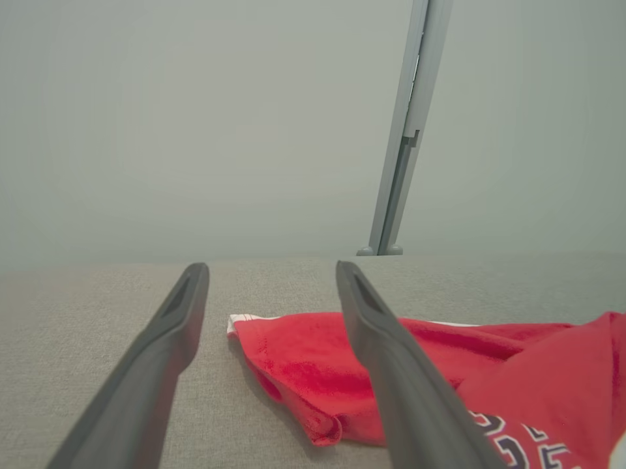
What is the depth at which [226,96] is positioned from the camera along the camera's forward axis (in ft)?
1.881

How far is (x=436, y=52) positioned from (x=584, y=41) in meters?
0.322

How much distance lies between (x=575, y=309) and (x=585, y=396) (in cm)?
22.9

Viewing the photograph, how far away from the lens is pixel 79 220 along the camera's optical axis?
1.900 feet

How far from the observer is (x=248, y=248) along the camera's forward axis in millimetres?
696

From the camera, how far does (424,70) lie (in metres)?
0.654

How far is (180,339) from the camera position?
0.074m

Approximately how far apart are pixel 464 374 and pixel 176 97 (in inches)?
23.02

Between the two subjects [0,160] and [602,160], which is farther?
[602,160]

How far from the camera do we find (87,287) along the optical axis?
322 millimetres

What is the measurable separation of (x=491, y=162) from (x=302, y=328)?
0.702 meters

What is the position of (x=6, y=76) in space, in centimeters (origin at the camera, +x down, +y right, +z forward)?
(-26.3, -50.0, 46.3)

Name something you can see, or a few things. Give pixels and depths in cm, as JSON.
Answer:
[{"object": "grey upright post", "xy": [405, 130], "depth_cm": 69.8}]

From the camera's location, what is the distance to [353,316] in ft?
0.288

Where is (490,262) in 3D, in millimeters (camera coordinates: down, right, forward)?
(40, 245, 468)

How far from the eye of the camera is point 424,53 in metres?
0.642

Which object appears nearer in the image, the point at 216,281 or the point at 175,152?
the point at 216,281

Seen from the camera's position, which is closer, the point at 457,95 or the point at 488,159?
the point at 457,95
